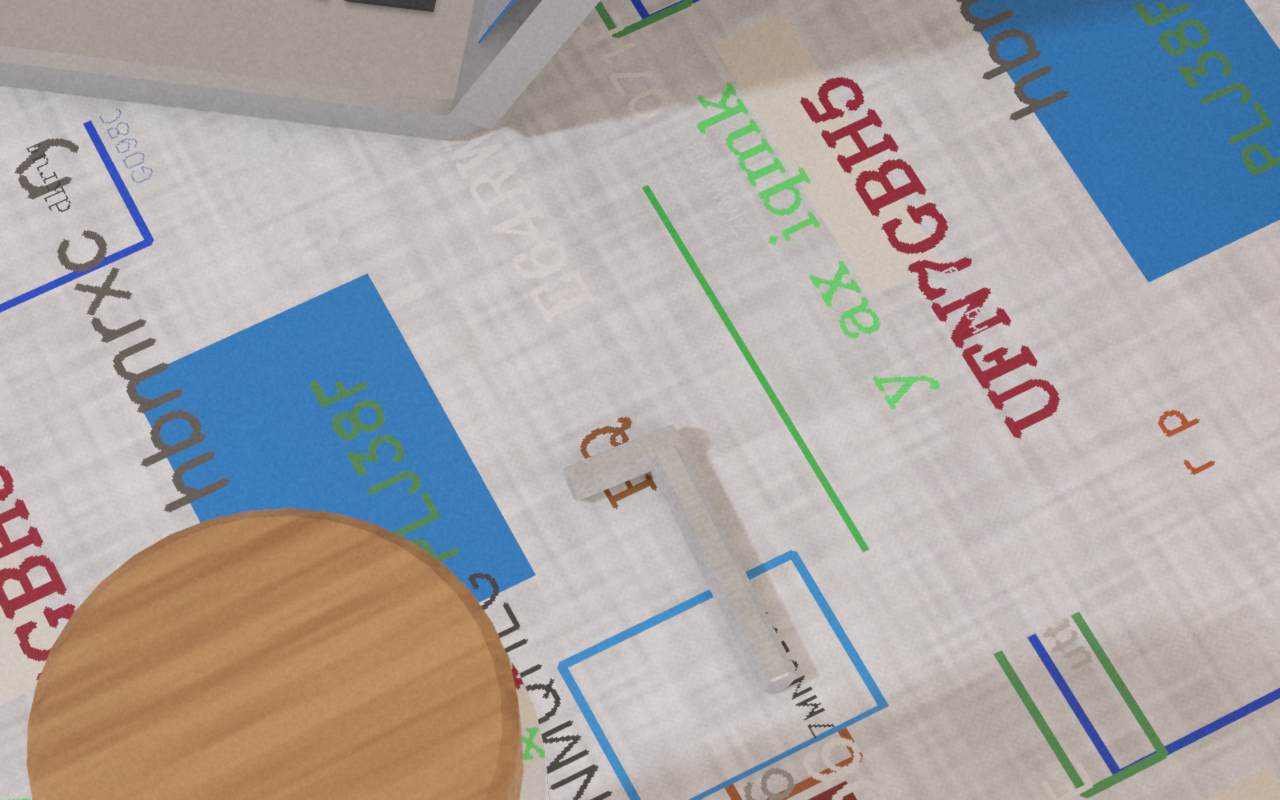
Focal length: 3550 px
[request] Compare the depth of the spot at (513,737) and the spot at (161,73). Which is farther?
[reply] the spot at (161,73)
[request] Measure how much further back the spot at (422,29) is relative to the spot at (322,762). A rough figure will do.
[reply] about 8 inches
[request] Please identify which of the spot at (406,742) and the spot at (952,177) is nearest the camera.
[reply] the spot at (406,742)
